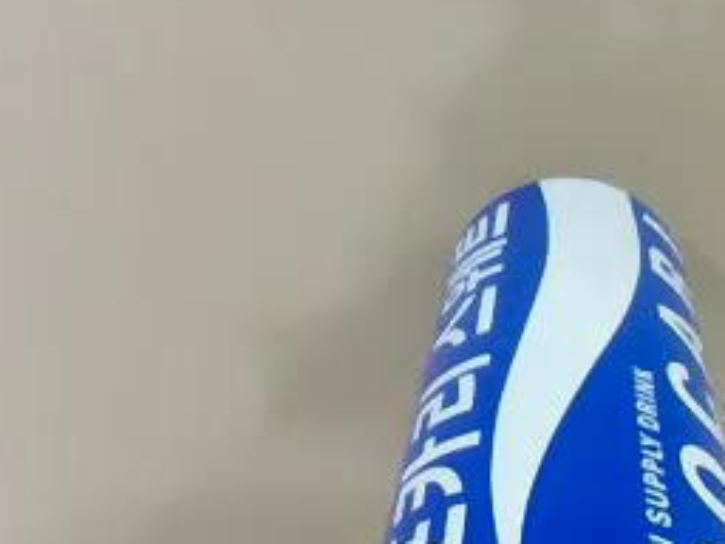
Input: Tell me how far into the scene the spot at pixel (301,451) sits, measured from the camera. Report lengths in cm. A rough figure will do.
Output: Around 25 cm.
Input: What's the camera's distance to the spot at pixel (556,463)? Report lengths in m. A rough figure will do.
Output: 0.12 m, roughly.
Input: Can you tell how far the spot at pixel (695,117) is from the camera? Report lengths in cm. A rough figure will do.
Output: It's 22 cm away.
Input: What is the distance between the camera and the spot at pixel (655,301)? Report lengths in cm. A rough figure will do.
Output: 15 cm or so.
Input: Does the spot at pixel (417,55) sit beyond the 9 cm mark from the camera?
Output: yes
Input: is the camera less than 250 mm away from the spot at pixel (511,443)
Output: yes
